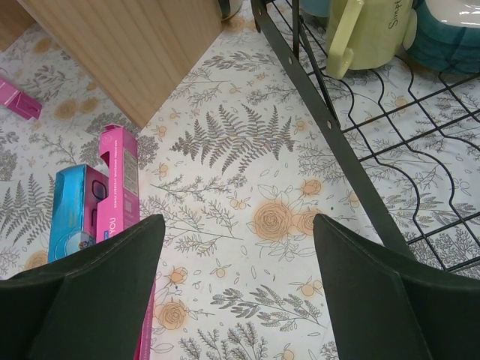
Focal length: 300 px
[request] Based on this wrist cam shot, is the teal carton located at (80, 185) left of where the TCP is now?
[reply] yep
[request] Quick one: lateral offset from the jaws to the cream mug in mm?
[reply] right 124 mm
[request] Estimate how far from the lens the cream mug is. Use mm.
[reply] about 287 mm
